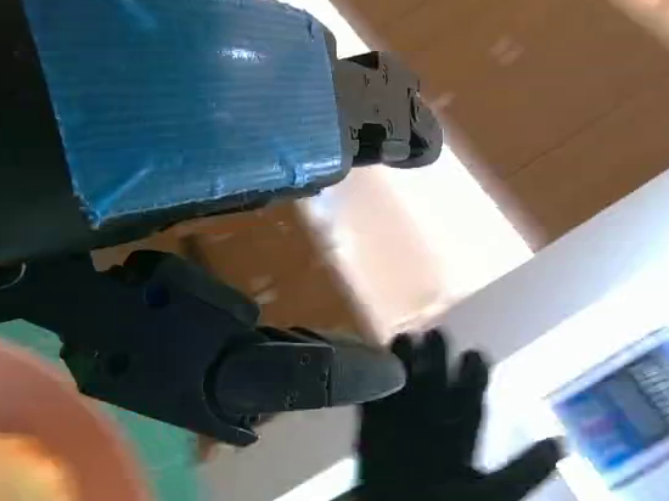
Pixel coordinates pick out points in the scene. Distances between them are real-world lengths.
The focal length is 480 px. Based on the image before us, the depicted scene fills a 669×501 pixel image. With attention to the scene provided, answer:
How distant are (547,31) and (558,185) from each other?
65.2cm

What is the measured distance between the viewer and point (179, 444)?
50.8cm

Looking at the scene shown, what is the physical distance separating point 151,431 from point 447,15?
6.684ft

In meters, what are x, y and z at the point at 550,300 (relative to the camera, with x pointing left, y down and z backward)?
(-0.436, 0.102, -0.943)

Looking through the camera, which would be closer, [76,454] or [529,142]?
[76,454]

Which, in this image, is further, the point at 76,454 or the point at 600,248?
the point at 600,248

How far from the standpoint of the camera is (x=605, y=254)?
0.943 m

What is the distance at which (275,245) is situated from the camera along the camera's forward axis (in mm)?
1889

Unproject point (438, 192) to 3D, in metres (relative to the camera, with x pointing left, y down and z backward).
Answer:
(-0.433, -0.239, -1.984)

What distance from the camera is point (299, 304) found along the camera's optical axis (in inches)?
69.90

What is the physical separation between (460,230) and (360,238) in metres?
0.418

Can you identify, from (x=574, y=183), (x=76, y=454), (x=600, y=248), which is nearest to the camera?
(x=76, y=454)

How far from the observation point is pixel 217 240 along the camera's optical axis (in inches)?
77.32

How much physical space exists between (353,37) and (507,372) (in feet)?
5.826

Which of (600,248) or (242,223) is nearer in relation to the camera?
(600,248)

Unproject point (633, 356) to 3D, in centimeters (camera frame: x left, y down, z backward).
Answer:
(-64.4, 23.0, -99.3)

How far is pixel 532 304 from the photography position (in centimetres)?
95.7

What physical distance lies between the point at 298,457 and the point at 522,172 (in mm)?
1253

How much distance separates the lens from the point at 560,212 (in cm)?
161.4

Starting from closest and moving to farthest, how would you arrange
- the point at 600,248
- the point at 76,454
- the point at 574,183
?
the point at 76,454 → the point at 600,248 → the point at 574,183

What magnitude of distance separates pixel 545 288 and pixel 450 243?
953 mm

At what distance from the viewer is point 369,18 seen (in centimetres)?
214.8

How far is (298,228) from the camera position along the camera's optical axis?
1.885m
